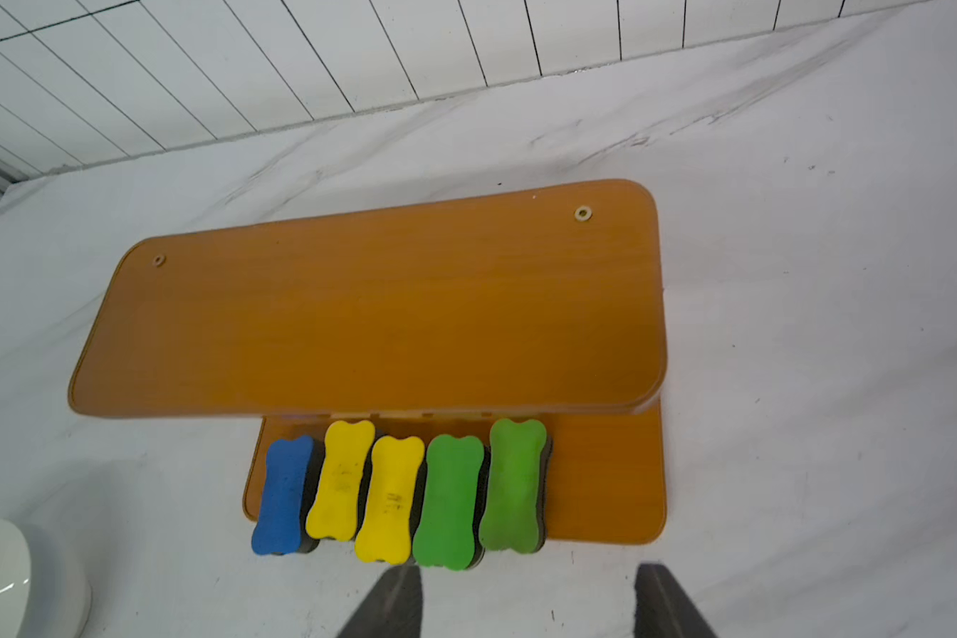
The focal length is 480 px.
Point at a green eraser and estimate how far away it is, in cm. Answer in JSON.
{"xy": [513, 518], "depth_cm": 27.9}
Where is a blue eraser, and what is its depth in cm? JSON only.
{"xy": [280, 536], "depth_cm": 31.1}
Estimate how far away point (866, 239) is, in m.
0.328
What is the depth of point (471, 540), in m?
0.280
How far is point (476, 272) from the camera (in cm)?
21.4
